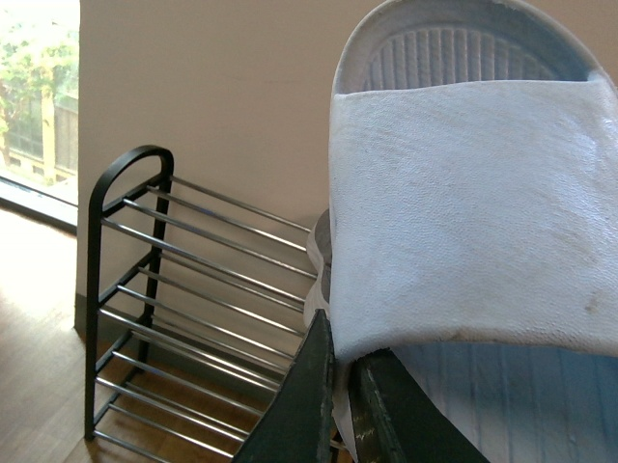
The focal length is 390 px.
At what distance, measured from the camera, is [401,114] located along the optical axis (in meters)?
0.10

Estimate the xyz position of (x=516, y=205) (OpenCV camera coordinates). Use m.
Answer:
(0.046, -0.007, 0.084)

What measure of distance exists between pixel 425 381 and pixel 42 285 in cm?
96.8

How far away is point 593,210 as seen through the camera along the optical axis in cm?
8.4

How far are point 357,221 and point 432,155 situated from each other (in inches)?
0.98

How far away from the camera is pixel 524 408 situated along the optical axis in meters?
0.11

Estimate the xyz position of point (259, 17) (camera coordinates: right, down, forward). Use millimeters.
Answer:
(-60, -261, 456)

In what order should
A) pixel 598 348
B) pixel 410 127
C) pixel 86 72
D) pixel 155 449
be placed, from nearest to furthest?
pixel 598 348, pixel 410 127, pixel 86 72, pixel 155 449

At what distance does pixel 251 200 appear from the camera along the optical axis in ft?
1.84

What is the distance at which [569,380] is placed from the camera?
0.12 metres

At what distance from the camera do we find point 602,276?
7.6cm

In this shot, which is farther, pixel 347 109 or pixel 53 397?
pixel 53 397

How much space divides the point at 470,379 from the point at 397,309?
2.30 inches

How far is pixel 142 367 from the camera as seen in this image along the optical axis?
2.408 ft

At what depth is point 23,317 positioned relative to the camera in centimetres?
79.0

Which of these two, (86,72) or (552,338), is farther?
(86,72)

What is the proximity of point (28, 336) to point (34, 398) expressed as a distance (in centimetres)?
13.9

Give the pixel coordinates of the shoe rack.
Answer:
(175, 309)
